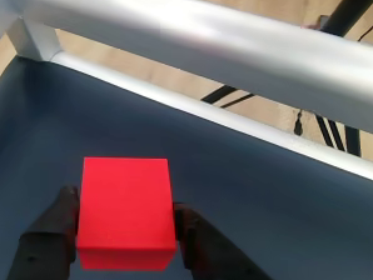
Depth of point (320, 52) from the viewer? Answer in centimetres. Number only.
18.5
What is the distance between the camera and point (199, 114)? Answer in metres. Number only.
0.269
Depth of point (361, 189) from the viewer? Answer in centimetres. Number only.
27.6
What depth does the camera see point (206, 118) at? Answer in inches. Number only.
10.6
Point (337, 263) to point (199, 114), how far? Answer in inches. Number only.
5.4
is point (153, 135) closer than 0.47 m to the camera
yep
